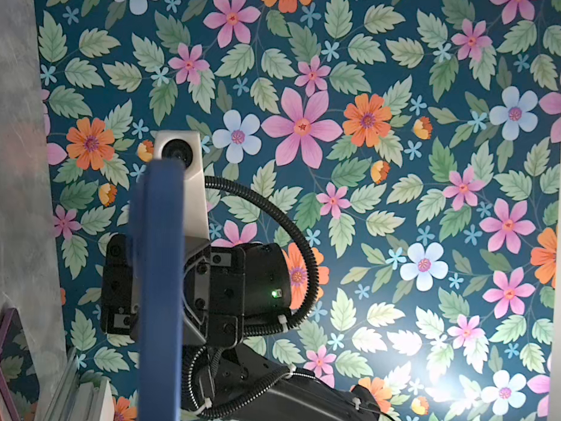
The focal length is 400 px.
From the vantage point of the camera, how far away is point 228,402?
1.126 feet

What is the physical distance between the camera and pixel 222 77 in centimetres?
73.1

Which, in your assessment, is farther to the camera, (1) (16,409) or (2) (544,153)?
(2) (544,153)

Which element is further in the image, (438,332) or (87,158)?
(438,332)

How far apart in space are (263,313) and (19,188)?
1.196 feet

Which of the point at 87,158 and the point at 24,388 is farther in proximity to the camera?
the point at 87,158

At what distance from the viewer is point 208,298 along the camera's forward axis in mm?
262

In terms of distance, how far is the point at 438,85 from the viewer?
2.775ft

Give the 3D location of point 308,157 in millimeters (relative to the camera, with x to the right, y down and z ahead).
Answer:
(40, -90, 791)

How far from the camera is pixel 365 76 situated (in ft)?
2.64

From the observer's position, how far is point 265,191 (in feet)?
2.54

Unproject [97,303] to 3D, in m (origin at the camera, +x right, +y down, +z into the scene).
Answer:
(-0.349, 0.168, 0.707)

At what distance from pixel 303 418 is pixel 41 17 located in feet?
2.28

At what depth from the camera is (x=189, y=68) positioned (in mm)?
712

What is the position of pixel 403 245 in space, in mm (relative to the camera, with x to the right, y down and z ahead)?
(214, 64, 862)

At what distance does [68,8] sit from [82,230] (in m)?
0.37

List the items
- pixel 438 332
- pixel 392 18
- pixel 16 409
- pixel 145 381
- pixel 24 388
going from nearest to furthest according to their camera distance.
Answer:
pixel 145 381 < pixel 16 409 < pixel 24 388 < pixel 392 18 < pixel 438 332

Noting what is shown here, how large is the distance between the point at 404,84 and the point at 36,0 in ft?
2.18

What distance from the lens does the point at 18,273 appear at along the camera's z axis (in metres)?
0.42

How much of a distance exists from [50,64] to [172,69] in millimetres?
215

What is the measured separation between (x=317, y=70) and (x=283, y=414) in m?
0.57

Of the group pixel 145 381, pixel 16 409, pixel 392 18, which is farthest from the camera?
pixel 392 18

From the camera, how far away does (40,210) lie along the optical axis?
52.9cm
